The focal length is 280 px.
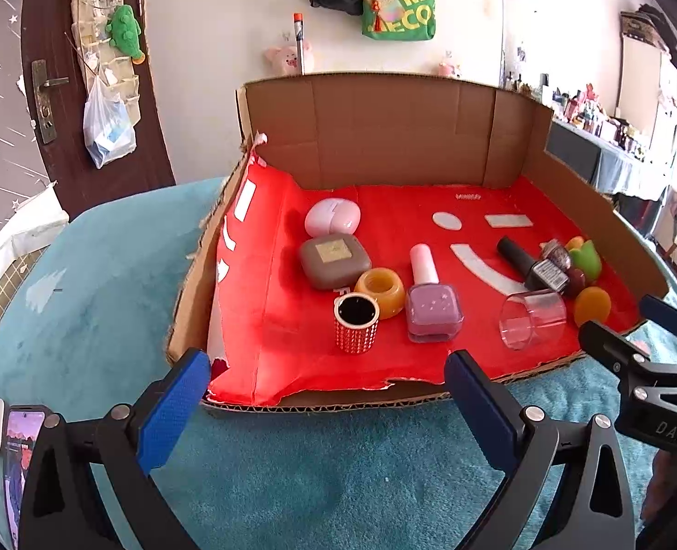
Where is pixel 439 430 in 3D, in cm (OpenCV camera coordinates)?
(5.8, 8.7, 13.6)

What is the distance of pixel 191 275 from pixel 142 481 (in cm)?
10.9

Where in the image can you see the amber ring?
(379,292)

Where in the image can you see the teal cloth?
(98, 299)

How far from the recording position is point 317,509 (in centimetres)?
10.6

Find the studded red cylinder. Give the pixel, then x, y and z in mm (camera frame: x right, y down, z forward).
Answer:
(355, 327), at (9, 28, 152)

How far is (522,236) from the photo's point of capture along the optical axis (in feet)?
0.869

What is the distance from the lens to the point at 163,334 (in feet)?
0.595

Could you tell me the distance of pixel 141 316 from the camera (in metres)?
0.193

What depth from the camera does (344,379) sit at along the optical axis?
15.5 centimetres

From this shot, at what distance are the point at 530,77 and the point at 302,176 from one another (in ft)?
5.612

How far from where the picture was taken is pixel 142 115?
88.1cm

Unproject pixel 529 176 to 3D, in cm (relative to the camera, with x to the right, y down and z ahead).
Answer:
(26.1, -13.1, 30.6)

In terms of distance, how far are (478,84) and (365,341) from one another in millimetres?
302

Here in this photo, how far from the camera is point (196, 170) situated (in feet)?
4.189

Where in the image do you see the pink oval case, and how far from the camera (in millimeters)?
(332, 217), 238 millimeters

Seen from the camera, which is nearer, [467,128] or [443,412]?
[443,412]

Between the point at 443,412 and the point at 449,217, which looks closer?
the point at 443,412

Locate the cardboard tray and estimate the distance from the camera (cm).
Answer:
(397, 128), 28.1 cm

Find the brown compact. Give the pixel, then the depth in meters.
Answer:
[333,260], 0.206 meters

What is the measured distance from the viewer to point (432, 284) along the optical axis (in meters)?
0.183

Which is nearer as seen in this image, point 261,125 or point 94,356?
point 94,356

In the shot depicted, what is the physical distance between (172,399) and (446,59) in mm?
1556
